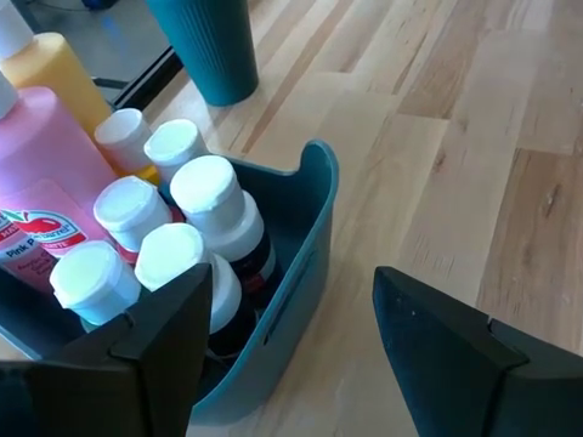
Query: If the gripper slid straight sideways into the pink squeeze bottle at (22,155), which side of the pink squeeze bottle at (22,155), as the camera sees it, would not take the hit, left or right?
Result: left
Query: A curtain is lowered over the photo from its top edge. Which of the pink squeeze bottle at (22,155) or the yellow squeeze bottle at (35,60) gets covered first?
Result: the yellow squeeze bottle
Query: Measuring in pixels up from the bottom edge of the photo, is the yellow squeeze bottle at (35,60) at a lesser height than the small bottle at (95,283)?
Result: no
Query: Nudging the pink squeeze bottle at (22,155) sideways with fingers on its right side in the camera's view: away from the gripper or toward the gripper?
Result: away from the gripper
Query: In which direction, left or right, would the small bottle at (95,283) travel across the frame if it were brought toward the middle?
Result: right
